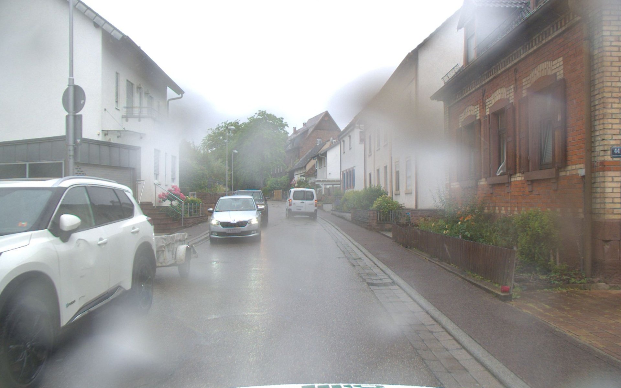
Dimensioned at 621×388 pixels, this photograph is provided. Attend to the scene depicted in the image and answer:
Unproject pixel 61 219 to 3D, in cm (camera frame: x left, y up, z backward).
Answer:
(226, -24, -465)

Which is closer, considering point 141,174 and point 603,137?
point 603,137

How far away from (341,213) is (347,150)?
1739 centimetres

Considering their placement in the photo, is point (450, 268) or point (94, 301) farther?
point (450, 268)

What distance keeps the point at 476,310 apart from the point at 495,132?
7.39 m

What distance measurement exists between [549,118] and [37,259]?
979cm

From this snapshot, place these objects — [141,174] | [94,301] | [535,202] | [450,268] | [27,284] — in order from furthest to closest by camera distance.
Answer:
1. [141,174]
2. [535,202]
3. [450,268]
4. [94,301]
5. [27,284]

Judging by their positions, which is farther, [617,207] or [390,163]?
[390,163]

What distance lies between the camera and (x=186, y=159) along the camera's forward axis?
3524 centimetres

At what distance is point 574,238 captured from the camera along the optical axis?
30.0 feet

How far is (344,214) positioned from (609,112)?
2252cm

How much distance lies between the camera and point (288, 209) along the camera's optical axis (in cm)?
3057

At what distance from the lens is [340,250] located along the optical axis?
14.5 m

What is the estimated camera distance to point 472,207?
517 inches

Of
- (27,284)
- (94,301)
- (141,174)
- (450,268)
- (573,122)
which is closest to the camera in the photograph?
(27,284)

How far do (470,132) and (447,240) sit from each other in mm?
5856

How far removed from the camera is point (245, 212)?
16814 millimetres

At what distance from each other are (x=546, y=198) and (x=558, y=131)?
1357mm

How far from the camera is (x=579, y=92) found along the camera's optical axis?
9.08m

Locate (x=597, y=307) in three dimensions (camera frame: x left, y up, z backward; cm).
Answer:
(-364, -144, -675)

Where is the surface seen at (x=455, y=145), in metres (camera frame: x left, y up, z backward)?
(-4.40, 1.37, -16.36)

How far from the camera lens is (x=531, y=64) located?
11.0 metres

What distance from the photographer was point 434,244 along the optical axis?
11.4 metres
